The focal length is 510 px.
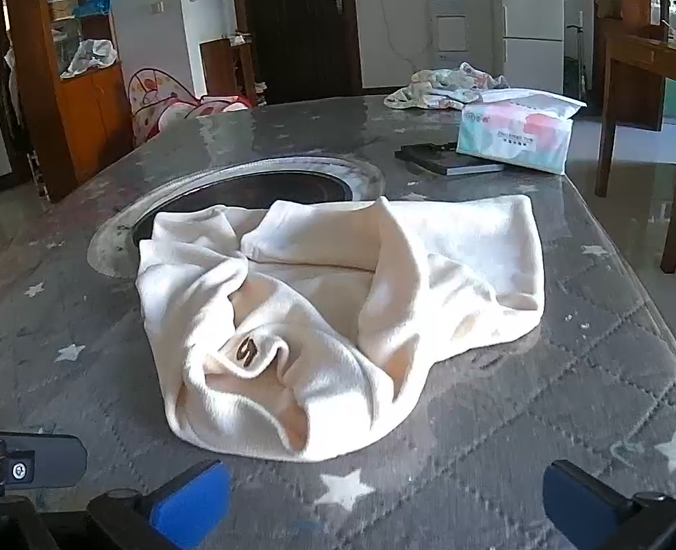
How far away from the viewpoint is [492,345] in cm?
27.5

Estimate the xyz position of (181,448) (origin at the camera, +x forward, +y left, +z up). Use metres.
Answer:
(0.234, 0.079, -0.083)

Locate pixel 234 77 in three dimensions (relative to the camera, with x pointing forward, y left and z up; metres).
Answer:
(3.848, 0.849, 1.605)

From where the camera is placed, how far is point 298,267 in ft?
1.21

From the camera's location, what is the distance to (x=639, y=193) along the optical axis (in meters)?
2.20

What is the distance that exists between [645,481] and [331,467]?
0.14 metres

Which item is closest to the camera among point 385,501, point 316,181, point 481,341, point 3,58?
point 385,501

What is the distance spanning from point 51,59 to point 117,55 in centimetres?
71.6

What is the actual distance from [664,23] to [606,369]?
406.3cm

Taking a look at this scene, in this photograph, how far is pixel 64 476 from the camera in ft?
0.50

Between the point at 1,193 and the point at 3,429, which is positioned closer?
the point at 3,429

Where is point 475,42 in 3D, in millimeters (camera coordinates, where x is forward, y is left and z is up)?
(3846, -1094, 1981)

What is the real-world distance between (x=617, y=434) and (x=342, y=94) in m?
4.54

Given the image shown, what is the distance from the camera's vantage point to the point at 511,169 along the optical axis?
531 millimetres

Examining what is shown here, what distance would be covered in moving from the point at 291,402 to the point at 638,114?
399.1 cm

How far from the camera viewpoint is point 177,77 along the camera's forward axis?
11.531 ft

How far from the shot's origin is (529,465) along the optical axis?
0.20 m

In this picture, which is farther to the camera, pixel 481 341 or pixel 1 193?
pixel 1 193

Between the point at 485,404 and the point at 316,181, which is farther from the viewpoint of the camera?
the point at 316,181

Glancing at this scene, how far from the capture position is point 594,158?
266.4 centimetres

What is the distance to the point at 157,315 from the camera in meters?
0.31

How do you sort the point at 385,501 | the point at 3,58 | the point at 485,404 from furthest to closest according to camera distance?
1. the point at 3,58
2. the point at 485,404
3. the point at 385,501

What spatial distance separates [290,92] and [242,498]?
15.222 ft
